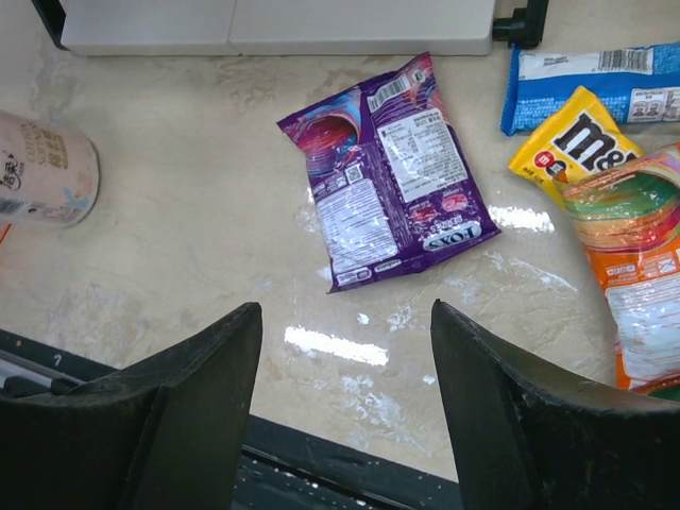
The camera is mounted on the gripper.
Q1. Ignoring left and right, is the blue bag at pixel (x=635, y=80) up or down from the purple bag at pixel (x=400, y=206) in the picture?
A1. up

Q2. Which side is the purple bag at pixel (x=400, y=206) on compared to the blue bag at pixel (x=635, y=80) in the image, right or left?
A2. left

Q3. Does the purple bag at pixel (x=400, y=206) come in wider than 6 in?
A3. no

